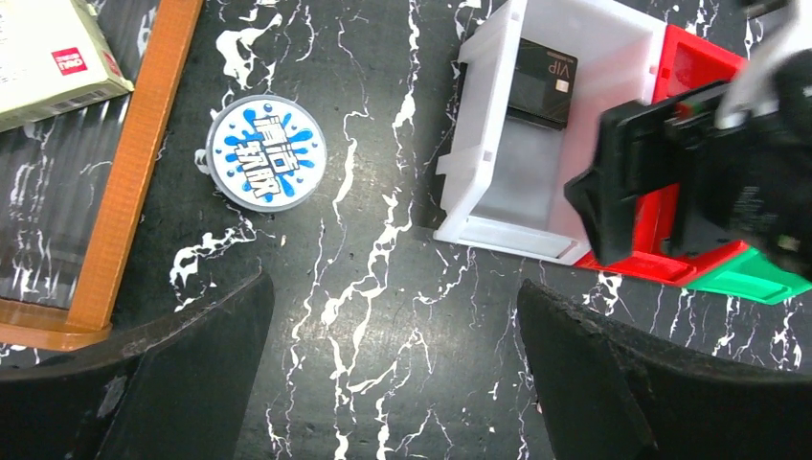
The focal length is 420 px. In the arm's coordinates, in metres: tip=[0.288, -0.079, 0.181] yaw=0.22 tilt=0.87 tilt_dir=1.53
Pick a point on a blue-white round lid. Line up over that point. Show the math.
Blue-white round lid: pixel (266, 150)
Spot straight below the gripper: (329, 248)
Offset right in the image ≈ -0.043 m
Offset up in the image ≈ 0.060 m
Image right, in the arm's axes = (cos(yaw), sin(yaw)) = (cos(0.22), sin(0.22)) = (0.976, 0.218)
Image up, in the arm's axes = (-sin(yaw), cos(yaw)) = (-0.218, 0.976)
Move = offset right × image right + offset up × image up = -0.043 × (0.976, 0.218) + 0.060 × (-0.218, 0.976) = (-0.055, 0.049) m
Goal = tip + move = (0.288, -0.079) + (-0.055, 0.049) = (0.233, -0.030) m
Distance to move = √((-0.055)² + 0.049²) = 0.074 m
Lined up already (within 0.02 m)? 0.074 ≥ 0.02, so no
